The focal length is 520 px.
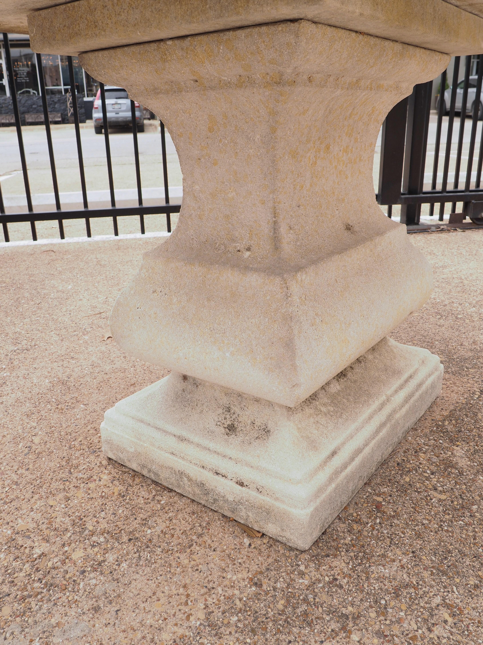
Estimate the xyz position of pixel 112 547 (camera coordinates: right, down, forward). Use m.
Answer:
(-0.32, 0.55, 1.27)

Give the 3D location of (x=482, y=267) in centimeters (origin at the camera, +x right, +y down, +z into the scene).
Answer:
(154, -35, 331)

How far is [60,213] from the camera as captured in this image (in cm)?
354

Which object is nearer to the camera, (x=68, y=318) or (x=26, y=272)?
(x=68, y=318)

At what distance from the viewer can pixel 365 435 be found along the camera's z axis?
4.75 feet

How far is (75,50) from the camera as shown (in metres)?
1.33

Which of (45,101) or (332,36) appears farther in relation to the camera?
(45,101)

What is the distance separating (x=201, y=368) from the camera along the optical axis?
4.50 feet

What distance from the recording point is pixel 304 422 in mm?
1380

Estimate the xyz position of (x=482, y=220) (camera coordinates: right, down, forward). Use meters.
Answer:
(2.02, -0.85, 4.32)

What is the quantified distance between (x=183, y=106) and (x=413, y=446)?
120 centimetres

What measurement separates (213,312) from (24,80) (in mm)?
26274

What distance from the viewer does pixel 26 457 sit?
161 cm

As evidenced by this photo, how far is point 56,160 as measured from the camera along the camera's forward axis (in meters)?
9.95

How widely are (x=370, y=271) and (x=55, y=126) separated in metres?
23.7

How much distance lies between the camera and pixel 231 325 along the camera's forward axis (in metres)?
1.31

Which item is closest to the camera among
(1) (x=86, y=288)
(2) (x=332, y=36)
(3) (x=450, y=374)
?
(2) (x=332, y=36)

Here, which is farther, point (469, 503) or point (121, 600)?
point (469, 503)

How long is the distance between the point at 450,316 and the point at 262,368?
1.67 meters

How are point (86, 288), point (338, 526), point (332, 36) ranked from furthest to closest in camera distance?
point (86, 288) → point (338, 526) → point (332, 36)

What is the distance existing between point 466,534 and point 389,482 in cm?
24

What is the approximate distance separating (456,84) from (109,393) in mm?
3367

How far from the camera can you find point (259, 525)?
4.28ft
